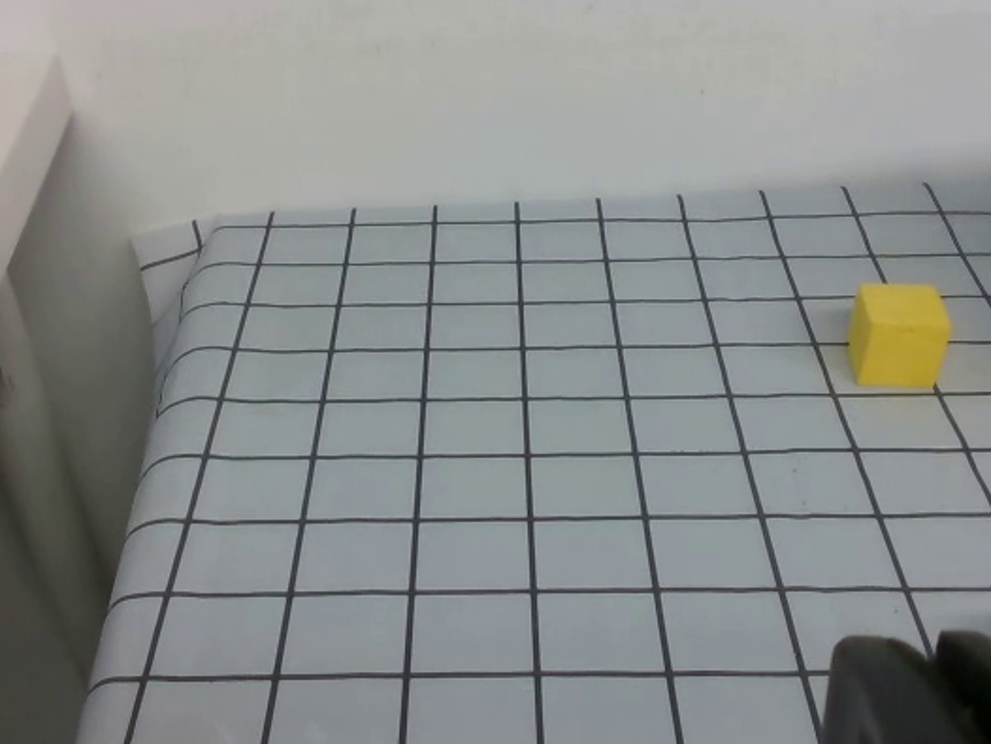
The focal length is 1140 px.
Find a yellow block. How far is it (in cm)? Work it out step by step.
Location: (899, 336)
Edge pixels: (900, 285), (900, 385)
Apparent size = 385 - 285 = 100 px
Physical size ≈ 5.2 cm
Distance from the camera = focal length · physical size / apparent size = 1140 · 5.2 / 100 = 59.3 cm
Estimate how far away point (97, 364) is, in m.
0.850
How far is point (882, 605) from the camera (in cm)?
48.8
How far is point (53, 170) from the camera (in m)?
0.746
